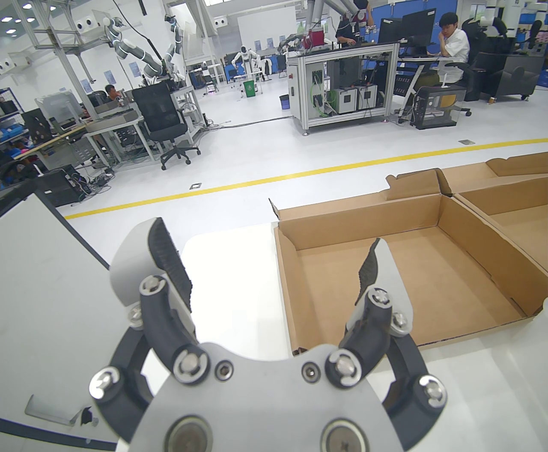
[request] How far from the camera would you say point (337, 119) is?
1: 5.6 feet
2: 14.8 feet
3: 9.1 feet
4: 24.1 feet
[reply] 3
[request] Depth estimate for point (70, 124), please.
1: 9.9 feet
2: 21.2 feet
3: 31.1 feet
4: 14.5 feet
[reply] 1
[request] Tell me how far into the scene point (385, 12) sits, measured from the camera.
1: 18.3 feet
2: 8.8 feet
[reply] 2
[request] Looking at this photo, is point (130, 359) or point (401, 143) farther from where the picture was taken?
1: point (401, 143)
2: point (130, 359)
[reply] 1
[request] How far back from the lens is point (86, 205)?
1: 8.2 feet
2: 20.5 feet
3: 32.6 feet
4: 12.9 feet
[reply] 1
